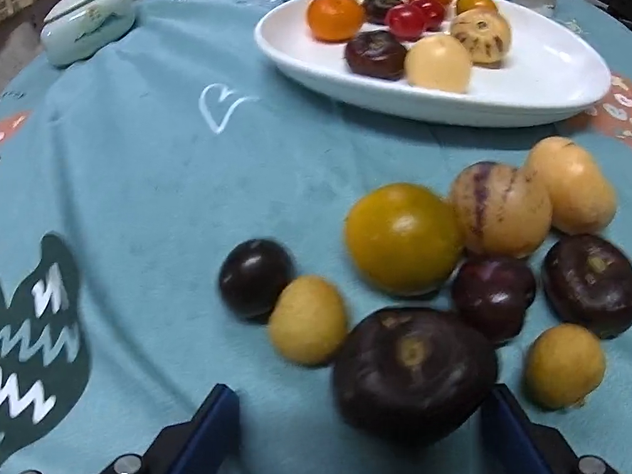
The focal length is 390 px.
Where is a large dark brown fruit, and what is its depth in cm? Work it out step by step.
Position in the image: (413, 370)
Edges: (349, 335), (470, 415)
Size in the image = √((470 − 349)² + (415 − 335)²) = 145 px
True size ≈ 4.2 cm
Distance from the camera = focal length × true size / size in the image = 390 × 4.2 / 145 = 11.3 cm
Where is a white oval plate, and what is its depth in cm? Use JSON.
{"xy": [552, 76], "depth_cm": 23.3}
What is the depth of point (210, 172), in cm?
17.8
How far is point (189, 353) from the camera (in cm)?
12.6
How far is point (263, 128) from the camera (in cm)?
19.4
